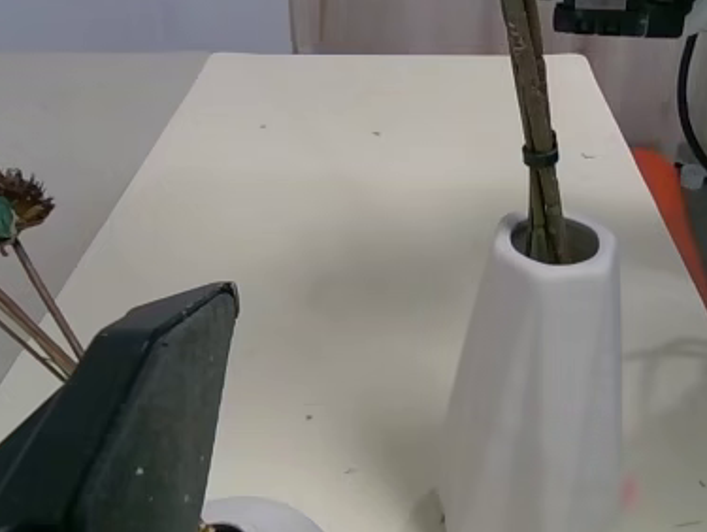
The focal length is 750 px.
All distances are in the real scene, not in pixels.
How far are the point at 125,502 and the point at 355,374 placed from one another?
1.076 ft

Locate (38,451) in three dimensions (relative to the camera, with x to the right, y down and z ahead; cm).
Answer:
(-2.7, 1.6, 6.6)

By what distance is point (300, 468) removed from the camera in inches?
13.72

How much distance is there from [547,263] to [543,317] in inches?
0.78

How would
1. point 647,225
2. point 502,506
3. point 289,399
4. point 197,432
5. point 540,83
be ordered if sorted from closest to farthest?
1. point 197,432
2. point 540,83
3. point 502,506
4. point 289,399
5. point 647,225

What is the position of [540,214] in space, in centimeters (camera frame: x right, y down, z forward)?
(6.1, -1.7, 24.1)

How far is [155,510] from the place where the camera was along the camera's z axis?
75 mm

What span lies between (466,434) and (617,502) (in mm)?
83

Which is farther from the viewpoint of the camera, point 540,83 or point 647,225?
point 647,225

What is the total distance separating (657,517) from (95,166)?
1.525 feet

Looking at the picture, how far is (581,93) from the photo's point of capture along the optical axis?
66.6 cm

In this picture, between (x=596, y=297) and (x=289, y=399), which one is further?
(x=289, y=399)

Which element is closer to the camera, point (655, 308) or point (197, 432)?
point (197, 432)

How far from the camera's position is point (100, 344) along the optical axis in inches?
3.14

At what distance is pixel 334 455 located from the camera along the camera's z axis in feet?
1.16

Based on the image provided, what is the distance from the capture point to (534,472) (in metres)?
0.27

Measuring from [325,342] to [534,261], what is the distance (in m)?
0.19

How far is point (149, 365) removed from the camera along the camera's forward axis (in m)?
0.08

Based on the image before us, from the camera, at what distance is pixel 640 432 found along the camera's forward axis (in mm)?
348

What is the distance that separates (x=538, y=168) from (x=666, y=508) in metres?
0.18

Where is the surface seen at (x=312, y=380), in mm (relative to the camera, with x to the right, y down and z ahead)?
(-21, 59, 392)

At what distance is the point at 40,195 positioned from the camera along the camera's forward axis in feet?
0.73

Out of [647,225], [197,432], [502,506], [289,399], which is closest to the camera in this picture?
[197,432]
